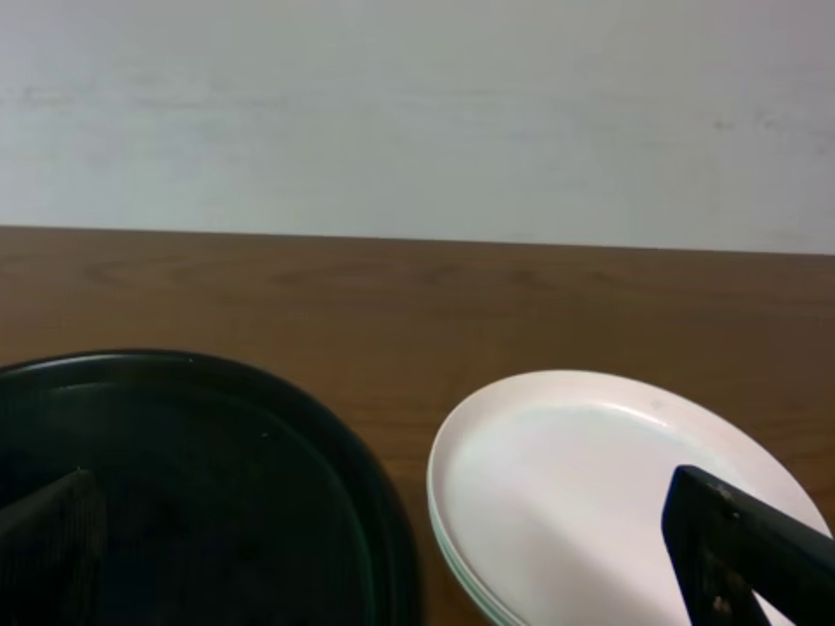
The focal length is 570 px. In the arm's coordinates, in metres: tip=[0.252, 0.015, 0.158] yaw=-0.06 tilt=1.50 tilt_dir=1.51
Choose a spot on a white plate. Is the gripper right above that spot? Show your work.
White plate: pixel (562, 444)
Going straight down, the gripper lands: below the image
Gap right in the image ≈ 0.108 m
Gap up in the image ≈ 0.189 m
Image right, in the arm's axes = (cos(yaw), sin(yaw)) = (cos(-0.06), sin(-0.06)) = (0.998, -0.060)
Image up, in the arm's axes = (-sin(yaw), cos(yaw)) = (0.060, 0.998)
Move = gap right × image right + gap up × image up = 0.108 × (0.998, -0.060) + 0.189 × (0.060, 0.998) = (0.119, 0.182) m
Target = tip + move = (0.252, 0.015) + (0.119, 0.182) = (0.371, 0.197) m
Distance to move = √(0.119² + 0.182²) = 0.217 m
Lined up (within 0.02 m)? 0.217 ≥ 0.02, so no
